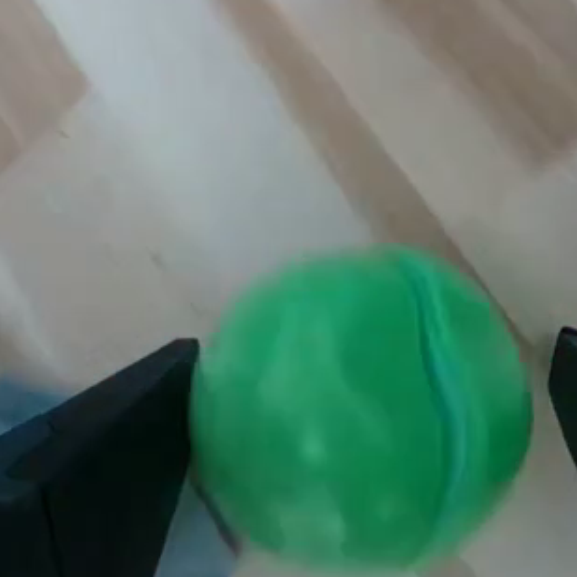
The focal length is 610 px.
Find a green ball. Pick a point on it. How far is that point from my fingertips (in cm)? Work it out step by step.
Where the fingertips would meet: at (371, 362), depth ≈ 11.0 cm
Green ball: at (361, 400), depth ≈ 8.4 cm
Forward = object depth − fingertip depth = 8.4 − 11.0 = -2.6 cm
Right of the fingertips ≈ -0.4 cm
Down from the fingertips ≈ 0.1 cm
Straight-line distance = √(forward² + right² + down²) = √((-2.6)² + (-0.4)² + 0.1²) = 2.6 cm
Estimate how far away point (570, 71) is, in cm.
11.5
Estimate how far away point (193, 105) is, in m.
0.14
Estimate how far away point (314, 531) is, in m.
0.08
